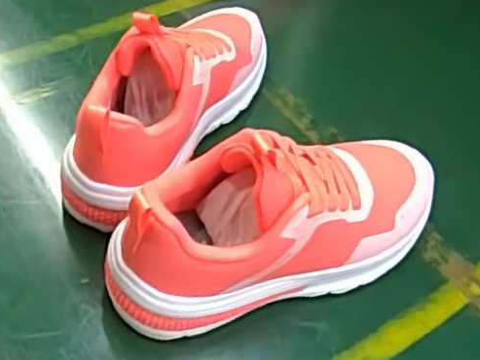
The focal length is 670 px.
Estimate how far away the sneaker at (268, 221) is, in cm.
42.3
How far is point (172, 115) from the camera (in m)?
0.457
